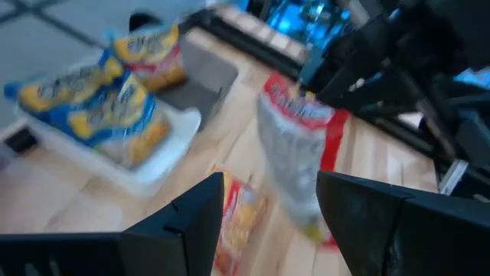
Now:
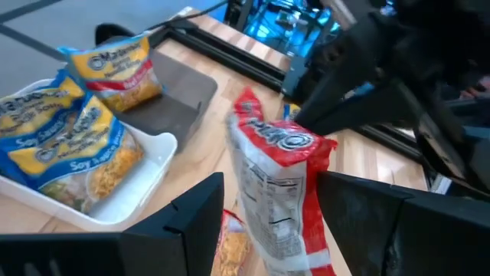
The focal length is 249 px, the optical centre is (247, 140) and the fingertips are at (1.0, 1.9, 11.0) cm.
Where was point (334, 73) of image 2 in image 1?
[347, 63]
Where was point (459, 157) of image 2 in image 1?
[450, 134]
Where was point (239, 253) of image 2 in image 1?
[250, 219]
